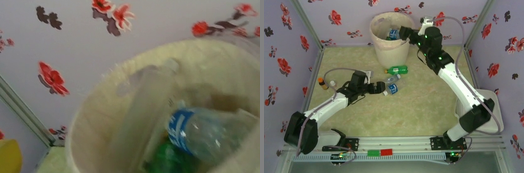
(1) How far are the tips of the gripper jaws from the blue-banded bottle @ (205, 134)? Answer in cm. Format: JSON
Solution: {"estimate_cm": 22.0}
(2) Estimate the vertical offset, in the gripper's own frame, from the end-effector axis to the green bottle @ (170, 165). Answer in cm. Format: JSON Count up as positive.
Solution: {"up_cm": -21.1}
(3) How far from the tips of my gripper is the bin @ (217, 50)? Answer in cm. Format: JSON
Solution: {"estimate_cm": 30.6}
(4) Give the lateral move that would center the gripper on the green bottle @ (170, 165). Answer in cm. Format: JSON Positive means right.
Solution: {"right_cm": 4.4}
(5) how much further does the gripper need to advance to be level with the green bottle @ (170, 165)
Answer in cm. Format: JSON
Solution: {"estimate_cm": 17.1}
